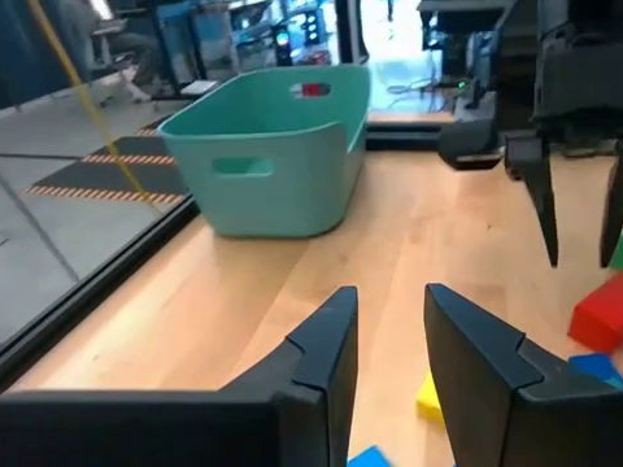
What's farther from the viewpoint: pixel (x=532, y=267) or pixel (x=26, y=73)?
Pixel (x=26, y=73)
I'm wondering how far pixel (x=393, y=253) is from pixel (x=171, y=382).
21.7 centimetres
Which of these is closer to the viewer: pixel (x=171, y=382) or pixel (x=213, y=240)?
Pixel (x=171, y=382)
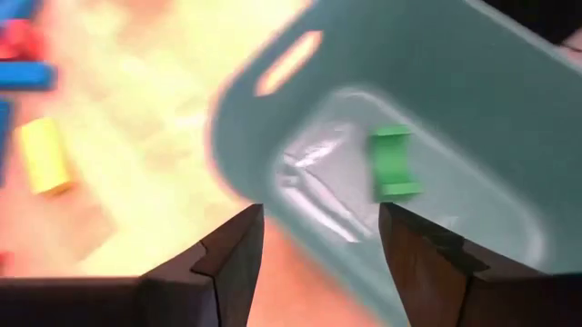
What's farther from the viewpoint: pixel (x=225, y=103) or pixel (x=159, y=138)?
Pixel (x=159, y=138)
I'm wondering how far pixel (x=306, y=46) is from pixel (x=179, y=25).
14.1 centimetres
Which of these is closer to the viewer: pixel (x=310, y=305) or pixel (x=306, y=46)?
Pixel (x=310, y=305)
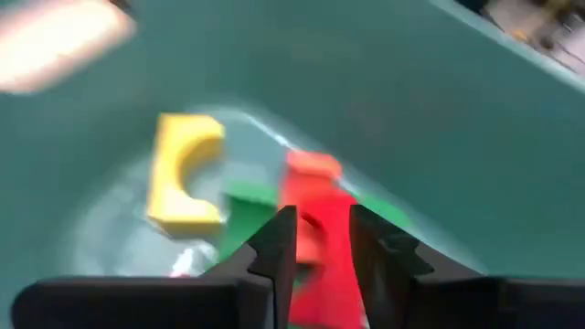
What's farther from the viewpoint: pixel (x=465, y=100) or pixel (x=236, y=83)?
Pixel (x=236, y=83)
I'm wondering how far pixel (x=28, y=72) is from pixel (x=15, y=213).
12.9 centimetres
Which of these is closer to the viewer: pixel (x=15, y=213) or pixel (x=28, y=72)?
Pixel (x=15, y=213)
